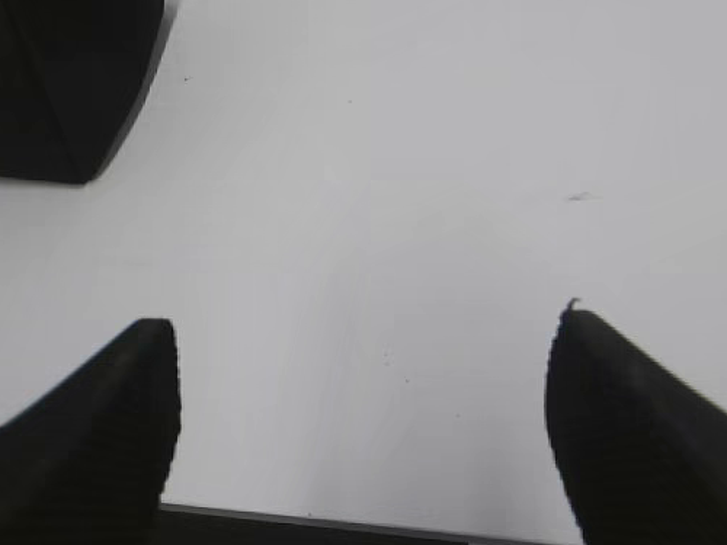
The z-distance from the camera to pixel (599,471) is 102 millimetres.
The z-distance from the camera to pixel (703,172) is 386 millimetres.
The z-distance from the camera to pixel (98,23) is 357 millimetres.
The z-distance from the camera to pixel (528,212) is 375 millimetres.
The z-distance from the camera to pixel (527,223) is 372 millimetres.
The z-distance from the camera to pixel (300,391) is 329 millimetres.
